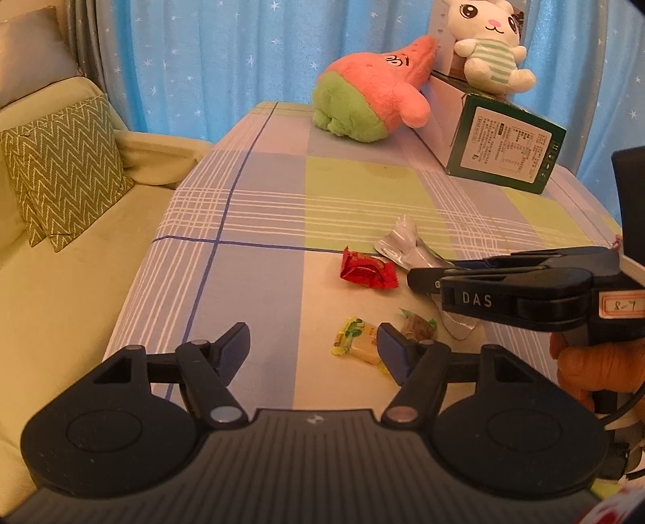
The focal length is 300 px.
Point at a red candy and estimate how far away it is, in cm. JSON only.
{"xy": [359, 268], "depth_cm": 22.5}
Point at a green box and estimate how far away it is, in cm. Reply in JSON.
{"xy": [484, 139], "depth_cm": 34.8}
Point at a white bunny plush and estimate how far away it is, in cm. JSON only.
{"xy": [484, 28], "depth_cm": 28.0}
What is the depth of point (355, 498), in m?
0.038
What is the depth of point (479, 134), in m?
0.345
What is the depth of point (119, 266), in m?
0.645
